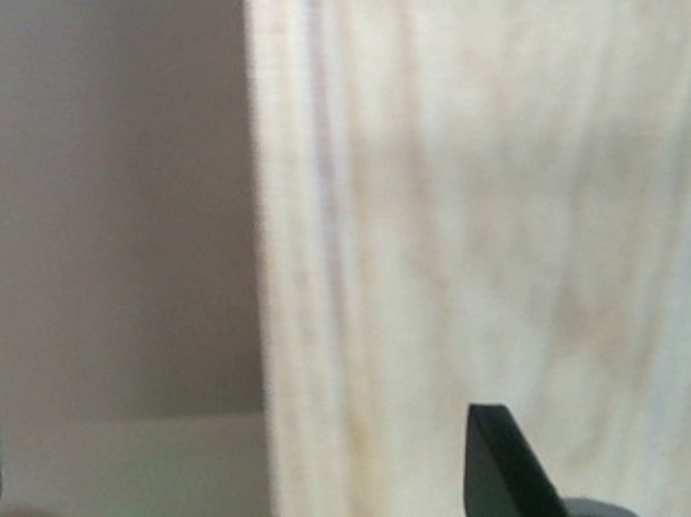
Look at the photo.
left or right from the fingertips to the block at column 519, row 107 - Right
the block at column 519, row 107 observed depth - 14.7 inches
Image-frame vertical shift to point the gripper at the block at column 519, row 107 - Up
